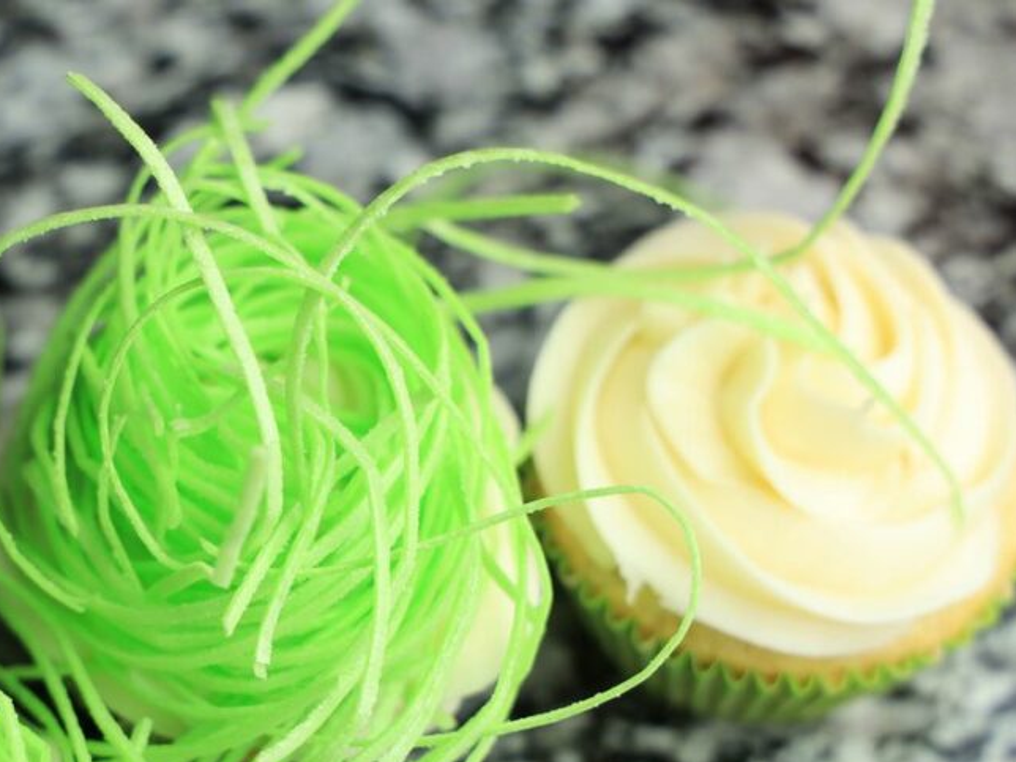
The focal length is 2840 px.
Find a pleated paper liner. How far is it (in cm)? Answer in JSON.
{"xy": [765, 683], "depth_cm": 37.3}
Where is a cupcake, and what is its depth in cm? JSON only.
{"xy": [784, 470], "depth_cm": 36.3}
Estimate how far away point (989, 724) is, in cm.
39.4
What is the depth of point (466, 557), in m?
0.336
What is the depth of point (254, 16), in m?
0.452
